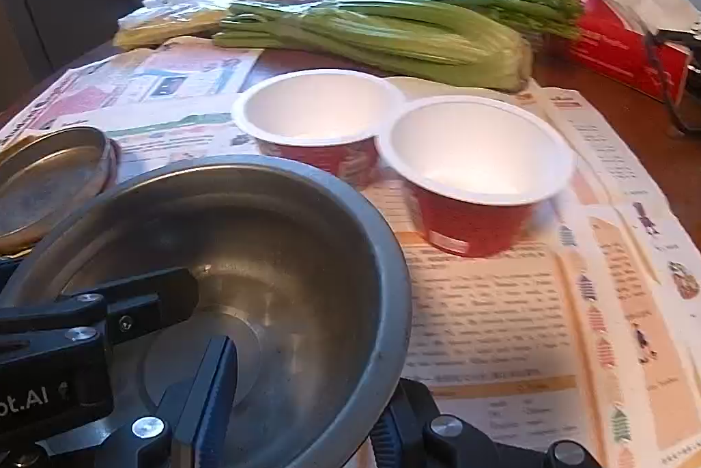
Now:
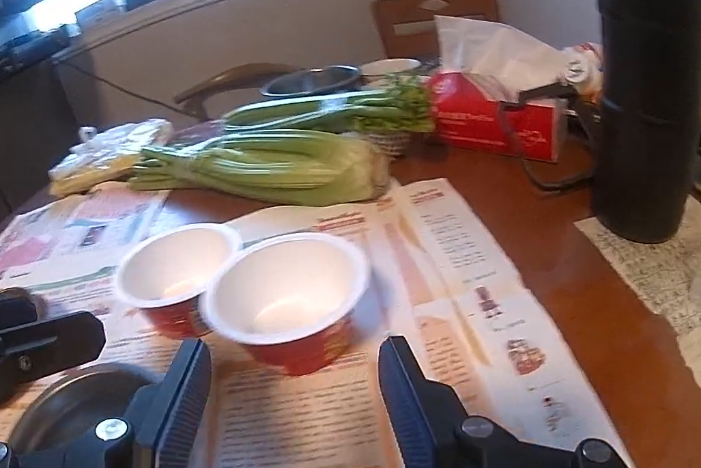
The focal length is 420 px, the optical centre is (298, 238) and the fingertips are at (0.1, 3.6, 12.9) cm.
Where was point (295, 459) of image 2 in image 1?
[480, 359]
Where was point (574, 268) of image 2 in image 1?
out of view
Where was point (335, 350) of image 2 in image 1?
[520, 233]
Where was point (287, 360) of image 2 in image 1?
[475, 232]
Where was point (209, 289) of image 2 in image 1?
[381, 133]
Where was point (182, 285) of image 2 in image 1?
[328, 130]
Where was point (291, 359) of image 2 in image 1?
[482, 231]
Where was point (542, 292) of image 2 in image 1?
[687, 224]
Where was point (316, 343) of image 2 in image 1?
[516, 217]
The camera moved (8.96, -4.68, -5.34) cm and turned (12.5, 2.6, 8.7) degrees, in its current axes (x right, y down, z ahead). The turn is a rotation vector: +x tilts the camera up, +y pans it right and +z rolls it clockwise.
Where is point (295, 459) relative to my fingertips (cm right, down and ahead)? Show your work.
Same point in image 1: (480, 359)
Lens distortion: too large to triangulate
Depth by eye: about 21.9 cm
Right of the camera: about -0.2 cm
Down from the camera: about 12.7 cm
Offset = (right, down, depth) - fingertips = (-0.2, 12.7, 21.9) - (0.1, 3.6, 12.9) = (-0.3, 9.1, 9.0) cm
Is that point where the fingertips would close? no
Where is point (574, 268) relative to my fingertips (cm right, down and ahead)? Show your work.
Same point in image 1: out of view, so can't triangulate
Depth by eye: about 28.2 cm
Right of the camera: about 22.1 cm
Down from the camera: about 2.4 cm
Offset = (right, down, depth) - fingertips = (22.1, 2.4, 28.2) - (0.1, 3.6, 12.9) = (22.0, -1.2, 15.3) cm
Is that point where the fingertips would close? no
